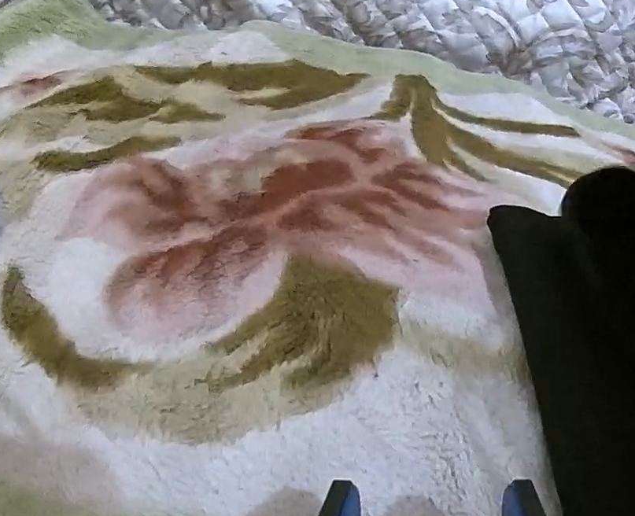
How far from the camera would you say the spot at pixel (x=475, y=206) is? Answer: 0.265 m
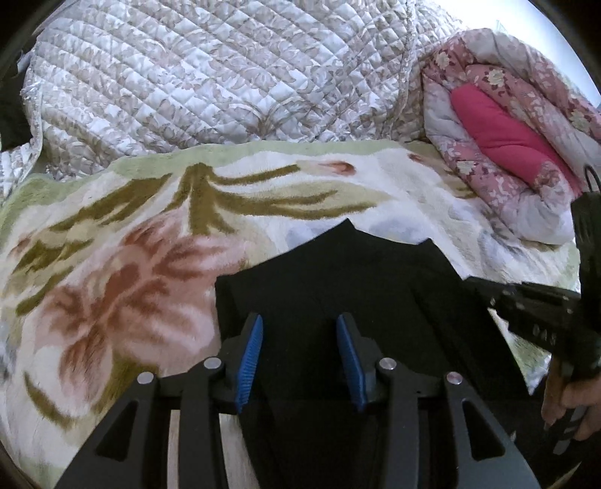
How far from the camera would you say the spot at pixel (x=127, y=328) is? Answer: 0.132 m
